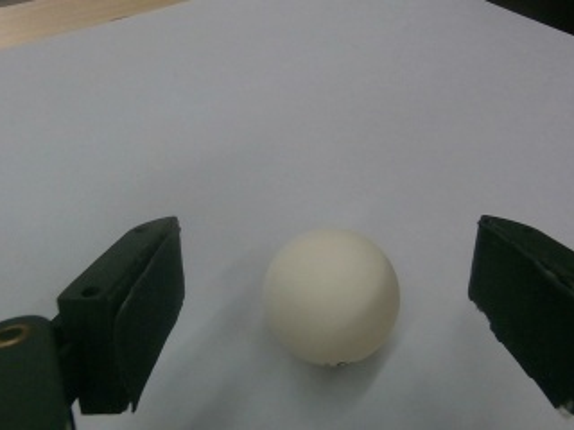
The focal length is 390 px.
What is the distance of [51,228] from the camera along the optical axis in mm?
145

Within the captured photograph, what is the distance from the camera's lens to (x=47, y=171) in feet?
0.534

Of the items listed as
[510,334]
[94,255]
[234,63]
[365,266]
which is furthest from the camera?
[234,63]

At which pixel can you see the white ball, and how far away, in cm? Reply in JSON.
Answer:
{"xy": [332, 296], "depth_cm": 10.1}

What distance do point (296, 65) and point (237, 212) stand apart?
122 millimetres

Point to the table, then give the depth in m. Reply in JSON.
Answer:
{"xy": [284, 108], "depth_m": 0.208}

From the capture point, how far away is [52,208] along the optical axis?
15.1 centimetres

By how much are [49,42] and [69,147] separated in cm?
9.7

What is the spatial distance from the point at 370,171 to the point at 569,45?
0.232m

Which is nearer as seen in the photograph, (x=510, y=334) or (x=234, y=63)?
(x=510, y=334)

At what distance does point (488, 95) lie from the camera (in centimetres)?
23.7

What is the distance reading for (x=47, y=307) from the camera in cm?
12.6

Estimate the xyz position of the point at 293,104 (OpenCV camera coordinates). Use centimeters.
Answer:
(0.3, -6.0, 21.1)

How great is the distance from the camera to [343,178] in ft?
0.585

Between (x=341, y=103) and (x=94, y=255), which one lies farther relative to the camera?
(x=341, y=103)

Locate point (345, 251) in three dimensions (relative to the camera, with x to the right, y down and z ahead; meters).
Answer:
(0.016, 0.010, 0.105)

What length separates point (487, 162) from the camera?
0.196 meters

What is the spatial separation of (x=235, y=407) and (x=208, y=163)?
0.337 ft

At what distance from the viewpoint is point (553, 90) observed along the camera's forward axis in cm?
24.8
